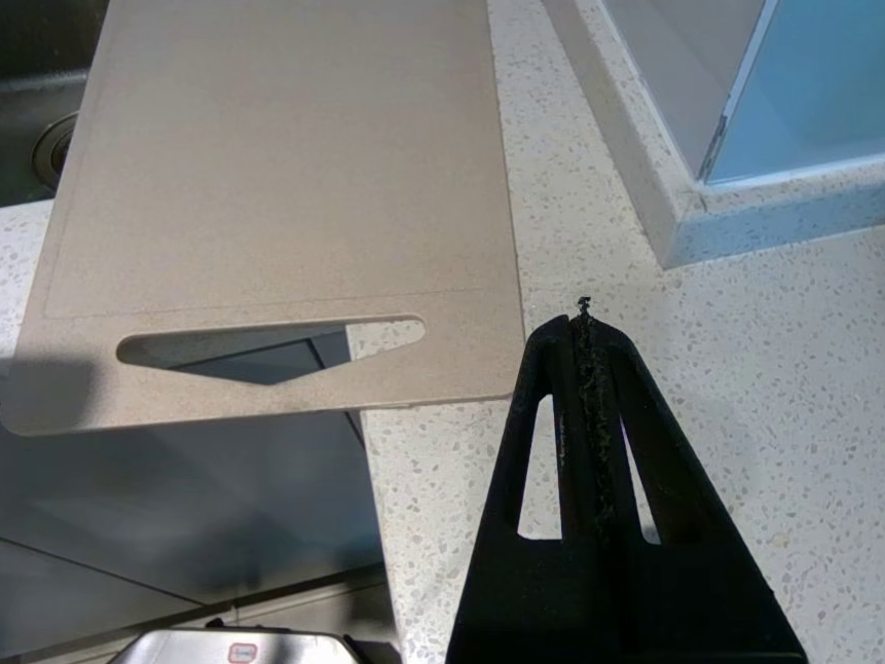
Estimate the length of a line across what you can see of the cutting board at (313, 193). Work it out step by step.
True size ≈ 25.1 cm
Edges: (53, 214), (504, 178)
Apparent size = √((504 - 53)² + (214 - 178)²) = 452 px
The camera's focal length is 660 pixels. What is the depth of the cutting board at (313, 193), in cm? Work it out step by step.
Depth = focal length · true size / apparent size = 660 · 25.1 / 452 = 36.7 cm
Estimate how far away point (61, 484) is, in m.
0.456
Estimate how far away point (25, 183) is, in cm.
62.6
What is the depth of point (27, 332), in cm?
32.5
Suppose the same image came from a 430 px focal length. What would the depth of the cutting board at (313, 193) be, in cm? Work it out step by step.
Depth = focal length · true size / apparent size = 430 · 25.1 / 452 = 23.9 cm
